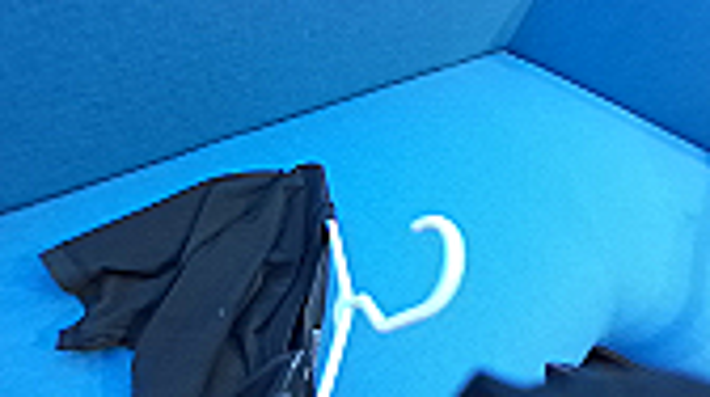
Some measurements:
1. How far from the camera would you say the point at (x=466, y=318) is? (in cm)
44.8 cm or so.
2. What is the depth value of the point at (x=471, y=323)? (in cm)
Roughly 44.7 cm from the viewpoint.
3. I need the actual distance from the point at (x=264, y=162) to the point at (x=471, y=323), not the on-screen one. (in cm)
They're about 33.0 cm apart.
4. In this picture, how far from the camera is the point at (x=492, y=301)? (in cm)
It's about 47.1 cm away.
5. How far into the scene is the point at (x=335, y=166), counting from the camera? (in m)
It's roughly 0.530 m from the lens.
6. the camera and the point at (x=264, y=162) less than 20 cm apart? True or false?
False
